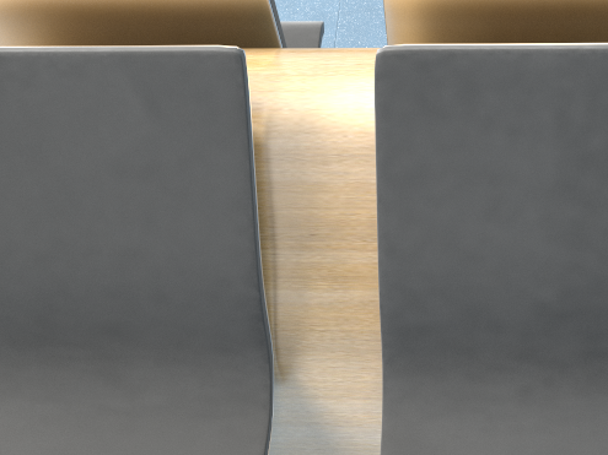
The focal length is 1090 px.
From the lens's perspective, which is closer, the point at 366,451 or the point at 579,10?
the point at 579,10

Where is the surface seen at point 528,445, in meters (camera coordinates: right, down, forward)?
(0.31, 0.30, 1.51)

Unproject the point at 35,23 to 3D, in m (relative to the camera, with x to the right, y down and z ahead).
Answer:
(-0.40, -0.30, 1.62)

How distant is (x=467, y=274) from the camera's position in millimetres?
1427

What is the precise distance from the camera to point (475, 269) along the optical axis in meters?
1.42

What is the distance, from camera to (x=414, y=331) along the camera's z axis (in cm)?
150

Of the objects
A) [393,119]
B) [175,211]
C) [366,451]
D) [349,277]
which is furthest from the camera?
[366,451]

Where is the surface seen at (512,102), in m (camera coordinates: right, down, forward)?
(0.26, -0.15, 1.32)

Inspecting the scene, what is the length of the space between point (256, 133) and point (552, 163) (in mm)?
391

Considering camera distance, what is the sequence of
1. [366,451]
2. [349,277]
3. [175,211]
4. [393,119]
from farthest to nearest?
1. [366,451]
2. [349,277]
3. [175,211]
4. [393,119]

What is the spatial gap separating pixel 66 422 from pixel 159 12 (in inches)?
24.0

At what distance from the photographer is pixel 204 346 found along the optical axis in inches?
61.7

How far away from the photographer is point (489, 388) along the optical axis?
60.7 inches

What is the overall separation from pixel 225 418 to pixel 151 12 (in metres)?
0.60

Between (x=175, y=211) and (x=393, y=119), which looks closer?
(x=393, y=119)

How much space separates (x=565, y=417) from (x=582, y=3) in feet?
1.90

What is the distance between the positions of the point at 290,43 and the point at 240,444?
34.8 inches

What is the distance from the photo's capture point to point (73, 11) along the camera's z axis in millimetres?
1580

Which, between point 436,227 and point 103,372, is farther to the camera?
point 103,372

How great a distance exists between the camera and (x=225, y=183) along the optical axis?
141 cm

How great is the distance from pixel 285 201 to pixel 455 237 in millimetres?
242

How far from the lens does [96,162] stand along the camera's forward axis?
1.42m

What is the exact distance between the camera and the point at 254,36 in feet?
5.30
